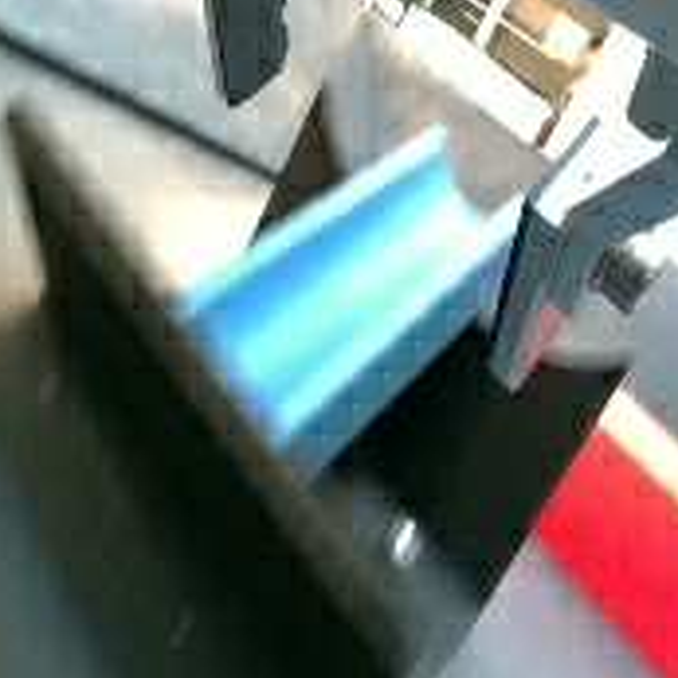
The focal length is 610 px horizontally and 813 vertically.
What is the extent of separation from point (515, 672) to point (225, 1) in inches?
6.43

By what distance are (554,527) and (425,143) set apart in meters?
0.15

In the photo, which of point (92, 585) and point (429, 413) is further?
point (429, 413)

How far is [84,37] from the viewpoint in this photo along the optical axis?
32.7cm

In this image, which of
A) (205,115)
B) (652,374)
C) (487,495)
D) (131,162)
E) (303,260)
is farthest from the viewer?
(652,374)

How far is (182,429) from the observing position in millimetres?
113

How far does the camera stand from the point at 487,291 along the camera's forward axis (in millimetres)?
172

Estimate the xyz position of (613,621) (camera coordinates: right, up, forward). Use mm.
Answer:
(115, -89, 258)

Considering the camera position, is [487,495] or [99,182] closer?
[487,495]

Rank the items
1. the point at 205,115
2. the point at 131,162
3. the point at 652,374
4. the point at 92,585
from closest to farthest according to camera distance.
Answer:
the point at 92,585
the point at 131,162
the point at 205,115
the point at 652,374

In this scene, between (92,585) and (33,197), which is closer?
(92,585)

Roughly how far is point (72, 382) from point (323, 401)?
6.2cm

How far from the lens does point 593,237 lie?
10.9 centimetres

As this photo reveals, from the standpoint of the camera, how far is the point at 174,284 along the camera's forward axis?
22.2 centimetres

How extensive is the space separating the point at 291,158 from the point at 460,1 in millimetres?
1825

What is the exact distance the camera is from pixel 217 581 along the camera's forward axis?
0.13 metres

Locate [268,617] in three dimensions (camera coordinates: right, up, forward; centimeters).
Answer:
(-1.3, -3.9, 11.7)

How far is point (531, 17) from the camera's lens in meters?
1.71

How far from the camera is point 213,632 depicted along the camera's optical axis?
11.8 cm

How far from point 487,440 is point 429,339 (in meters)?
0.04

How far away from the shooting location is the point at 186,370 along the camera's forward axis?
10.4cm

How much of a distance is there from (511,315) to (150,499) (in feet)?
0.27

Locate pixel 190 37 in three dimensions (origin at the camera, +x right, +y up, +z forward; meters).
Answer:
(-0.100, 0.153, 0.407)
